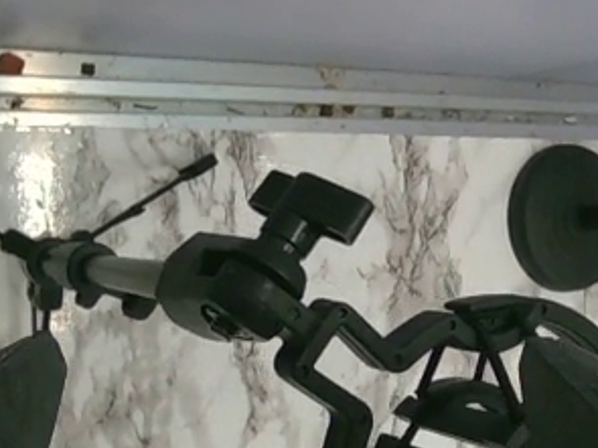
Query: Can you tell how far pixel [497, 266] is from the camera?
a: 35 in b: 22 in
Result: b
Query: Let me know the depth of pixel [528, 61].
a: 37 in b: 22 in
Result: b
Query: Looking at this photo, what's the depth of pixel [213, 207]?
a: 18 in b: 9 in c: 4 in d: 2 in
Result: a
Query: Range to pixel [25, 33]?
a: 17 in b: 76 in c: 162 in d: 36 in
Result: a
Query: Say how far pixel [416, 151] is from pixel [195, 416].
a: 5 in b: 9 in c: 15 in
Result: b
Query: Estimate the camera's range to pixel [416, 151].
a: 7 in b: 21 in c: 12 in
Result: b
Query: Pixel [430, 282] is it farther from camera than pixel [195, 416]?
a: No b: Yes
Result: b
